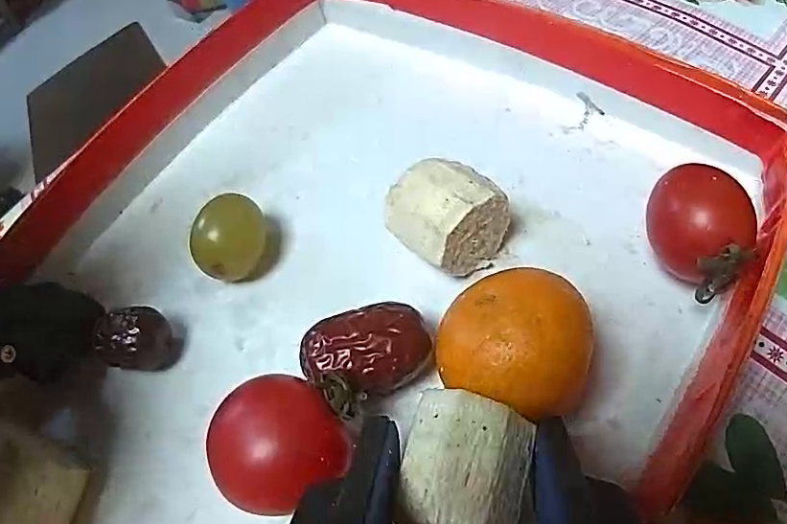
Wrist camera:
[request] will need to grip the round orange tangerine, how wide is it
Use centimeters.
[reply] About 3.3 cm.
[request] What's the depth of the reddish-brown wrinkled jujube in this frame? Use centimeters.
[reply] About 13.2 cm.
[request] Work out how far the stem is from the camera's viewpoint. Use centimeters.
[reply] About 13.2 cm.
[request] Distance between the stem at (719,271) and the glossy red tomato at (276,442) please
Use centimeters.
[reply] About 10.7 cm.
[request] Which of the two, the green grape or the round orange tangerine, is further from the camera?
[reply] The green grape.
